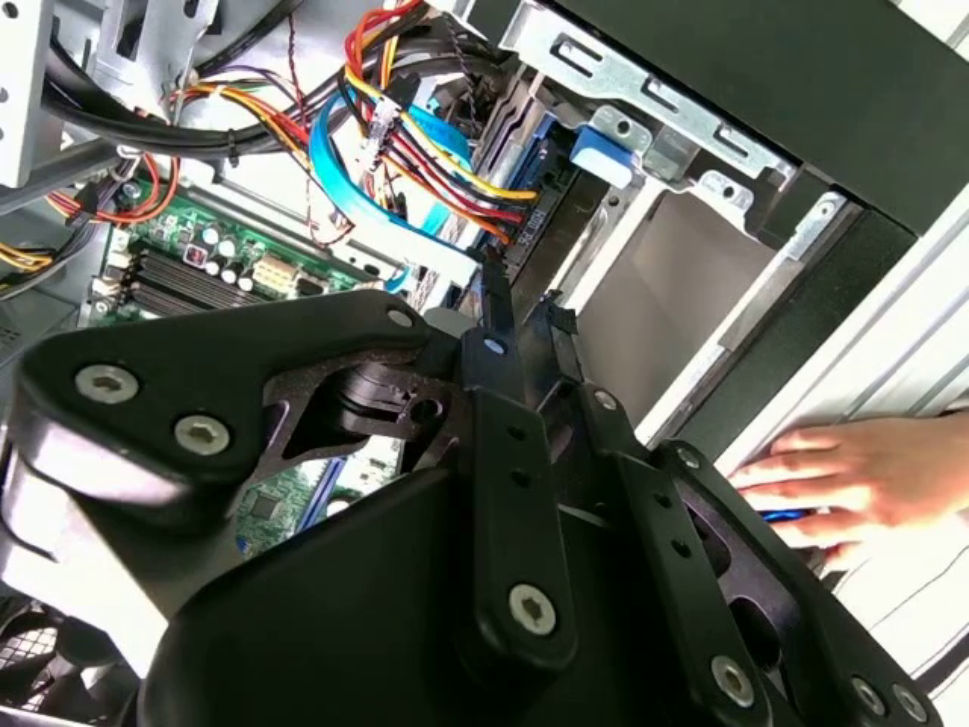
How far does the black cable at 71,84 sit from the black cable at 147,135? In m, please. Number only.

0.035

